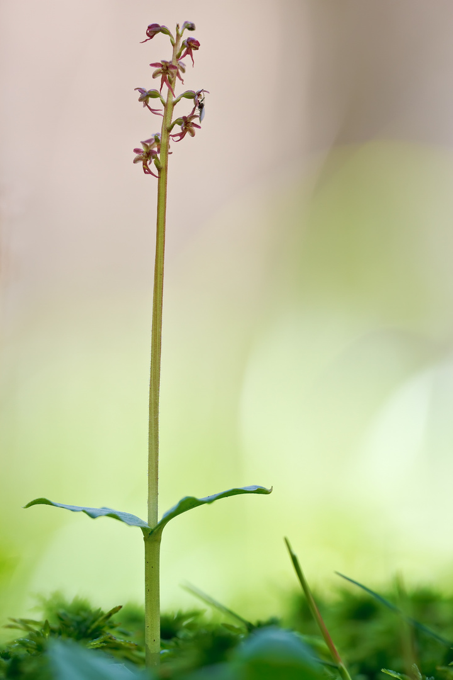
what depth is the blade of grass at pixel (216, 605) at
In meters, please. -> 0.106 meters
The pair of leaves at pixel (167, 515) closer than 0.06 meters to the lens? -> No
